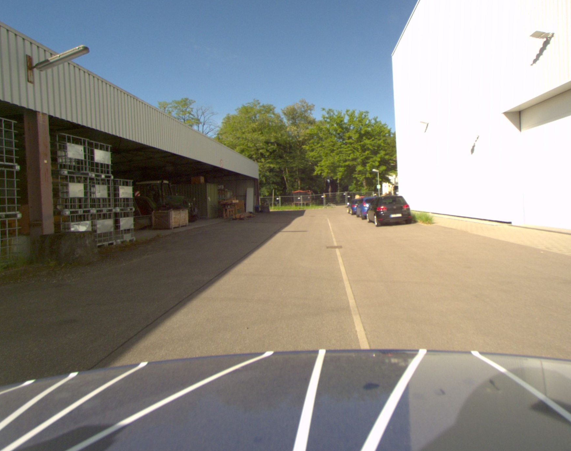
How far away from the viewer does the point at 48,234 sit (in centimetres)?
869

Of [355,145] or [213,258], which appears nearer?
[213,258]

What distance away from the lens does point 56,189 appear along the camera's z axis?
33.3 ft

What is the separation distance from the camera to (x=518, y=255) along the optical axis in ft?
21.5

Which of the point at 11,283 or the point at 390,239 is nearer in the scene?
the point at 11,283

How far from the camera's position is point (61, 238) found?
8.76 m

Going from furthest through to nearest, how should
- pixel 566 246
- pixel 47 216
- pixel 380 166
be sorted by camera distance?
pixel 380 166
pixel 47 216
pixel 566 246

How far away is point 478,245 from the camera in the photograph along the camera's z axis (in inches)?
318

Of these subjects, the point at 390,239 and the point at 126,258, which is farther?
the point at 390,239

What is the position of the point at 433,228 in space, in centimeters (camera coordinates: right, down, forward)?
(652, 13, 1231)

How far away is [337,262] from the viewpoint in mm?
7953

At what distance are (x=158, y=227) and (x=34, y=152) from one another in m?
8.46

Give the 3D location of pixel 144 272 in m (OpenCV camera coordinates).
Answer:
(-3.19, 1.06, 7.53)

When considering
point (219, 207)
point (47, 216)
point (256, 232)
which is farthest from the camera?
point (219, 207)

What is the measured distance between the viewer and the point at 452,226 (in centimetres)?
1237

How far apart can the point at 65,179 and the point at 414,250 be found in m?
10.1

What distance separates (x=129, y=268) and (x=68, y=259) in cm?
138

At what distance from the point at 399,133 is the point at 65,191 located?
23.9 metres

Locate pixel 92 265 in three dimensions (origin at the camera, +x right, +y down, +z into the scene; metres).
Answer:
(-4.91, 0.99, 8.56)

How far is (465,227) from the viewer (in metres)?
11.8

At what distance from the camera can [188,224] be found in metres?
18.5

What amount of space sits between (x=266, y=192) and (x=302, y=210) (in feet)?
36.3

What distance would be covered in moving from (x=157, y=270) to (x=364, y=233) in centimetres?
850
